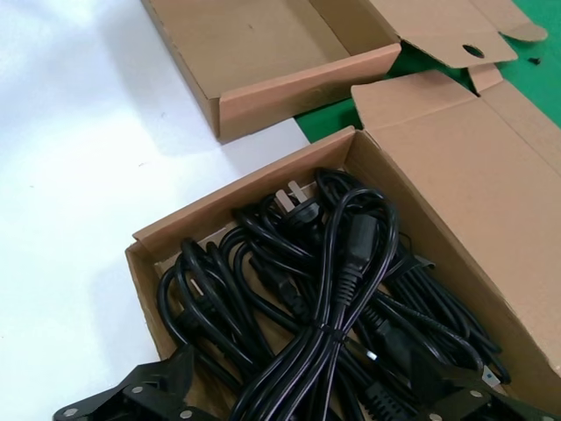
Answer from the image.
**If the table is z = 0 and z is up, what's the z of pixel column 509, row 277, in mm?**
Pixel column 509, row 277 is 51 millimeters above the table.

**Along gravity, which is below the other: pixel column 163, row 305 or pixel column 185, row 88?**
The one that's lower is pixel column 185, row 88.

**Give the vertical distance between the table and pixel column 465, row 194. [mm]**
Pixel column 465, row 194 is 44 millimeters above the table.

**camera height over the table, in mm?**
The lens's height over the table is 265 millimeters.

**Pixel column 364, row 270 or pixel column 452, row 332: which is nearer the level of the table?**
Of pixel column 364, row 270 and pixel column 452, row 332, pixel column 452, row 332 is lower.

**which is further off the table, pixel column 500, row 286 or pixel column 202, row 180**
Of pixel column 500, row 286 and pixel column 202, row 180, pixel column 500, row 286 is higher.

